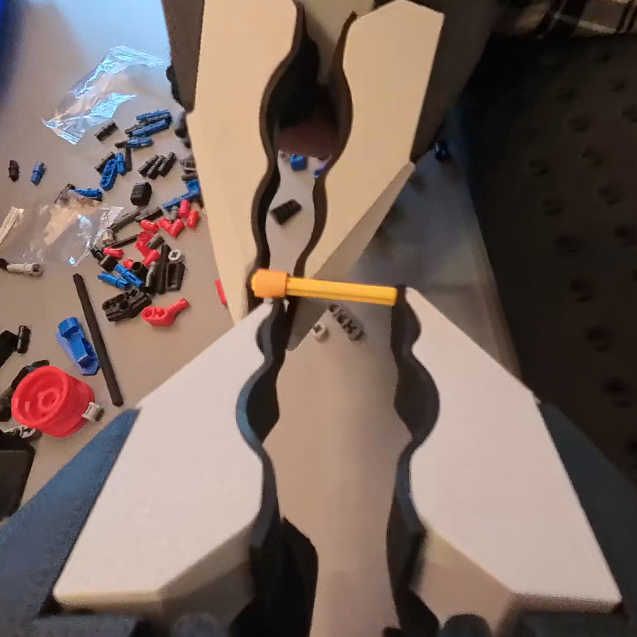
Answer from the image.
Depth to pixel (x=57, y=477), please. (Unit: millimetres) Close to 79 mm.
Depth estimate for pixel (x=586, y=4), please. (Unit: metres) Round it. Depth: 0.26 m.
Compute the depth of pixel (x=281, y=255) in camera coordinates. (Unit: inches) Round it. About 11 in.
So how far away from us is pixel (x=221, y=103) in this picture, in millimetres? 143 mm.
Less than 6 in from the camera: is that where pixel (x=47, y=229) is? No
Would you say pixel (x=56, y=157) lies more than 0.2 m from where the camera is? Yes
